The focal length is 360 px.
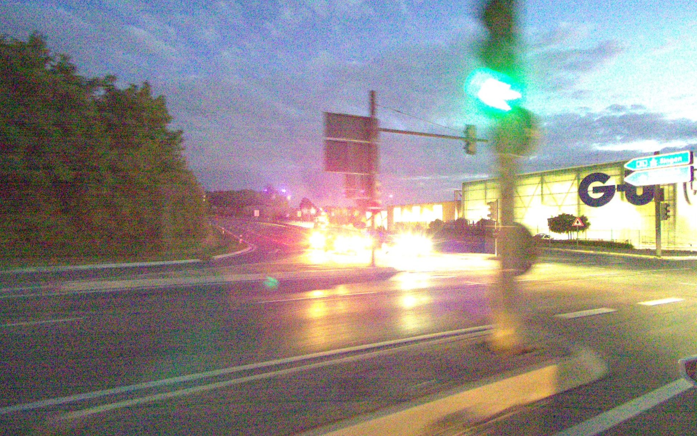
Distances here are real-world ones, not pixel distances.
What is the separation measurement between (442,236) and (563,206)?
23.1m

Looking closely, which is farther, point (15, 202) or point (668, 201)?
point (668, 201)

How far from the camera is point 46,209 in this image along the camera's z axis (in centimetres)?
1869

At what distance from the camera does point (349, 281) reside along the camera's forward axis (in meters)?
10.8

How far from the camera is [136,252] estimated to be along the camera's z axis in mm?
22120

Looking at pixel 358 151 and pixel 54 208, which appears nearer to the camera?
pixel 358 151

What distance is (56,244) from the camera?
62.4 feet

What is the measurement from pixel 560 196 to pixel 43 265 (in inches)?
2546

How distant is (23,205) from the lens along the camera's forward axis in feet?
61.6

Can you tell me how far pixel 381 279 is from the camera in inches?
442

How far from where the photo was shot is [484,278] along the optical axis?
38.1ft

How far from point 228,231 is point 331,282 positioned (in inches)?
2131

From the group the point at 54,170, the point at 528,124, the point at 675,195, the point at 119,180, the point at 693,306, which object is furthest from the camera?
the point at 675,195

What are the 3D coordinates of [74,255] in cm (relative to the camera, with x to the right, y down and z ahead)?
(-1440, 188, 1898)

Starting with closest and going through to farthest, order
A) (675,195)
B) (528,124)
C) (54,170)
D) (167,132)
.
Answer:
1. (528,124)
2. (54,170)
3. (167,132)
4. (675,195)

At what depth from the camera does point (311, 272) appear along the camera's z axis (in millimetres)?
12472

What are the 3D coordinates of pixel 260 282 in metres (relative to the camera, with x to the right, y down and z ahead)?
(-2.62, 1.83, 10.64)

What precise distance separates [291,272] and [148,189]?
19.5 m

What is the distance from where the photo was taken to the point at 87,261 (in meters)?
16.8

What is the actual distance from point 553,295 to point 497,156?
608 cm

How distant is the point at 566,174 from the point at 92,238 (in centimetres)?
6272

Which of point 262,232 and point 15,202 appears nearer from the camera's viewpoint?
point 15,202

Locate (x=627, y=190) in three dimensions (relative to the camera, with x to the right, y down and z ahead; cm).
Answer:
(3931, -377, 5008)
